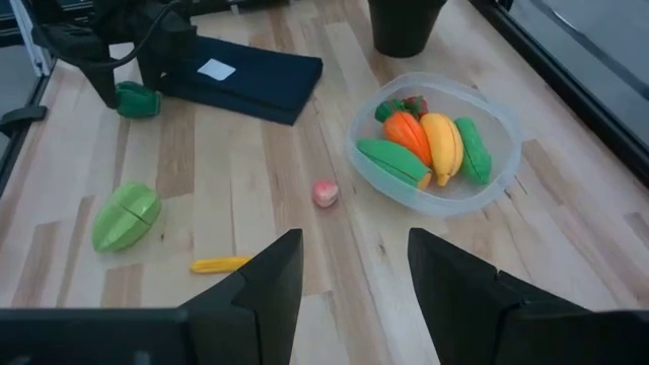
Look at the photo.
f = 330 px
For the gripper to line itself up with the yellow banana, does it need to move left or right?
(A) right
(B) left
A

Is the orange carrot close enough for the gripper's fingertips, given they can travel 50 cm at most?
(A) No
(B) Yes
B

Will moving the gripper forward by 40 cm undershoot the yellow banana at the fingertips?
(A) Yes
(B) No
B

